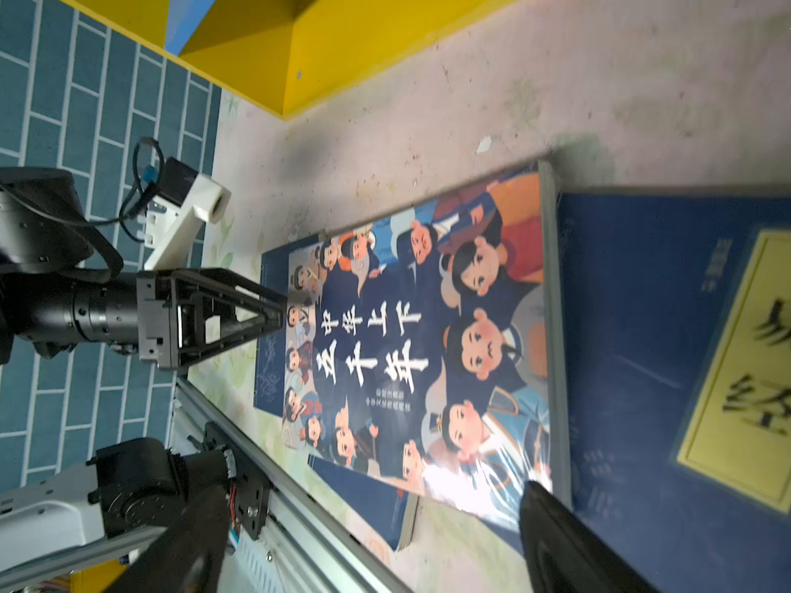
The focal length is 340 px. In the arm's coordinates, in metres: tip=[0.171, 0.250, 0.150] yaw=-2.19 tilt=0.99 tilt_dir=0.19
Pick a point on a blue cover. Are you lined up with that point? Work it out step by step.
Blue cover: pixel (701, 538)
Going straight down, the gripper lands at: (520, 444)
Gap right in the picture ~ 0.058 m
Gap up in the picture ~ -0.028 m
Picture right, in the arm's axes = (cos(yaw), sin(yaw)) = (cos(-2.19), sin(-2.19)) = (-0.580, -0.814)
Picture up, in the arm's axes = (-sin(yaw), cos(yaw)) = (0.814, -0.580)
Move = gap right * picture right + gap up * picture up = 0.058 * (-0.580, -0.814) + (-0.028) * (0.814, -0.580) = (-0.056, -0.031) m
New position = tip + move = (0.171, 0.250) + (-0.056, -0.031) = (0.115, 0.219) m
Distance to move = sqrt((-0.056)**2 + (-0.031)**2) = 0.064 m
Lined up (within 0.02 m)? 0.064 >= 0.02, so no
